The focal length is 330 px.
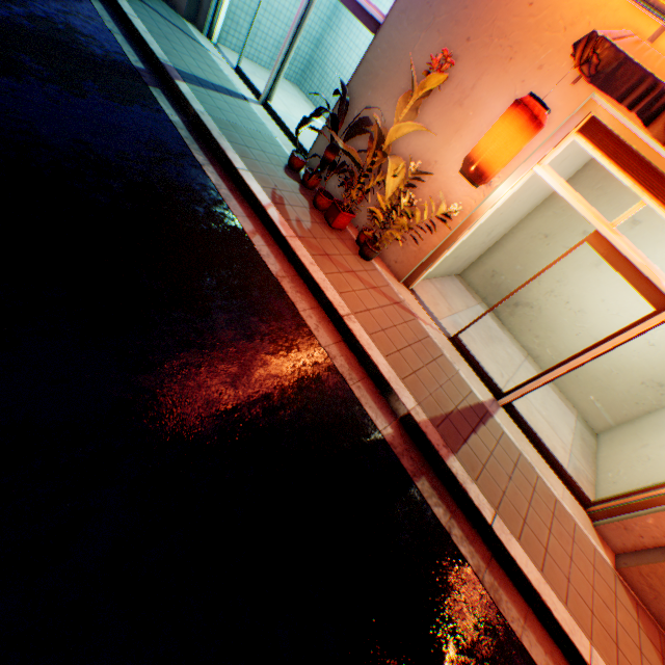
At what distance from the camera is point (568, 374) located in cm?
705

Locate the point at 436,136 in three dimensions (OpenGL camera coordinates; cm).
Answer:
(155, 290, -493)

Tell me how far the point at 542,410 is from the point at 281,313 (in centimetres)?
519

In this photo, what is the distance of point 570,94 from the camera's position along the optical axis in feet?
12.9

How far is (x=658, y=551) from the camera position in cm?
411

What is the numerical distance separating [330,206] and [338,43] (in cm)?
672

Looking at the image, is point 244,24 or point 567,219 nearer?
point 567,219

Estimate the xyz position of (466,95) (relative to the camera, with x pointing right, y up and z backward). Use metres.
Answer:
(1.84, 3.28, -4.59)

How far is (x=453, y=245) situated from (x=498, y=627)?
15.1 ft

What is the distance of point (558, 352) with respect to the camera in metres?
7.10

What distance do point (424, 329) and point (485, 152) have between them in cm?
249

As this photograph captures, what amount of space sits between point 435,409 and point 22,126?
17.6 feet

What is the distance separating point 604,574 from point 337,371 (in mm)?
4151

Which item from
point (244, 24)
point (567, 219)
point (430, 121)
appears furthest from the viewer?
point (244, 24)

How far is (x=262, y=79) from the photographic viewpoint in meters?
8.35

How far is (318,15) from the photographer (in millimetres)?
8734

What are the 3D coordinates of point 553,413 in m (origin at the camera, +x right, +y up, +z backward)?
(4.16, -1.52, -6.26)

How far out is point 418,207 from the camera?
5293 mm

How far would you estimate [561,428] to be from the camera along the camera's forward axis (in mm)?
6043

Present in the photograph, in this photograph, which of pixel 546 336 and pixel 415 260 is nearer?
pixel 415 260

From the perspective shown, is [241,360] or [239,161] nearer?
[241,360]

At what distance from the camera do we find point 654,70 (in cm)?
332

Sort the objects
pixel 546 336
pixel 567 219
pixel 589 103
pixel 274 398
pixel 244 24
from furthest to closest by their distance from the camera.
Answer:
pixel 244 24, pixel 546 336, pixel 567 219, pixel 589 103, pixel 274 398
